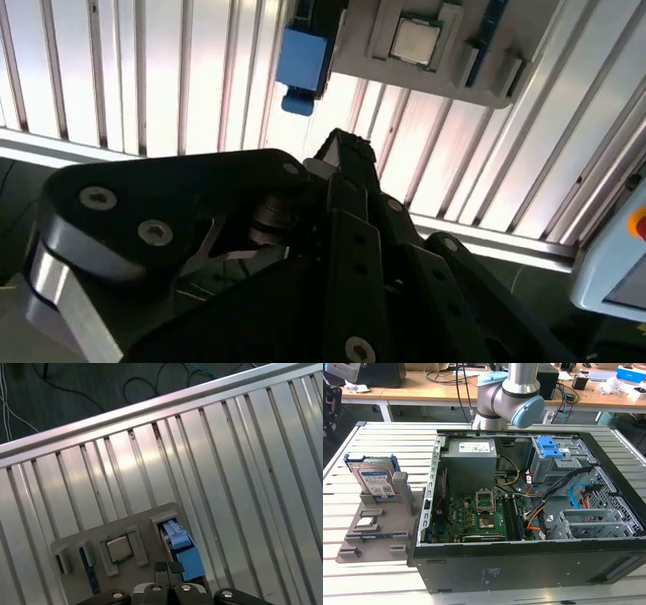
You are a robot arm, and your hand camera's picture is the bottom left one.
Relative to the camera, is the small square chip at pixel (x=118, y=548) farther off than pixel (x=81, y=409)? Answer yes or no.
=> no
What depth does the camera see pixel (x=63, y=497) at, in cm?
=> 36.5
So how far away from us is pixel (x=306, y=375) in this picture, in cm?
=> 40.2
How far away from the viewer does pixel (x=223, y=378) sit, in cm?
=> 38.9
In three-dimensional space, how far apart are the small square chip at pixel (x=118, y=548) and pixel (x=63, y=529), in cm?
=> 9.3
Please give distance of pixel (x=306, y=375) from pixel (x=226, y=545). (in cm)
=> 31.5
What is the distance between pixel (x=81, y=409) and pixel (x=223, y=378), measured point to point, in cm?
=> 97.0
